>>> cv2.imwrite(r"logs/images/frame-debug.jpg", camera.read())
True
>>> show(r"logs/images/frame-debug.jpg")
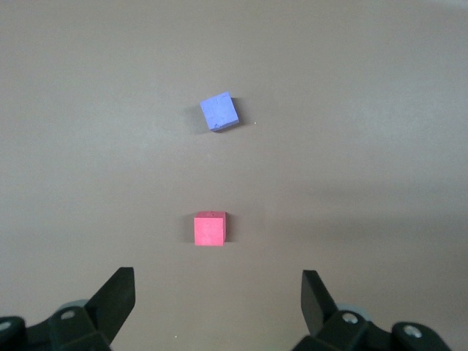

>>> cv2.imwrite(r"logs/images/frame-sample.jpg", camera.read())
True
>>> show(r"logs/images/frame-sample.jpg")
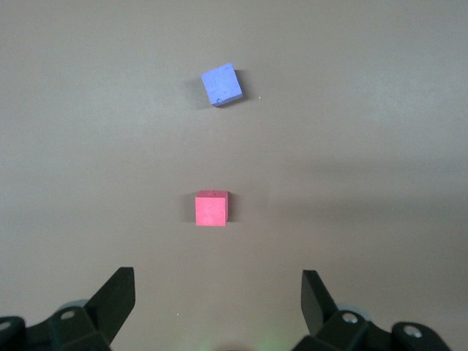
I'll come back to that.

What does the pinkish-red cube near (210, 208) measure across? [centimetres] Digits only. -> 7
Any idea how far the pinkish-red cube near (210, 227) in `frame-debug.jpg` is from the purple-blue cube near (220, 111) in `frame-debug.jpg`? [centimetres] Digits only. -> 24
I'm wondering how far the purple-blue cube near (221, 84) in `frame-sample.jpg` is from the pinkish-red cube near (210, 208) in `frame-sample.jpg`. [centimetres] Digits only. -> 24
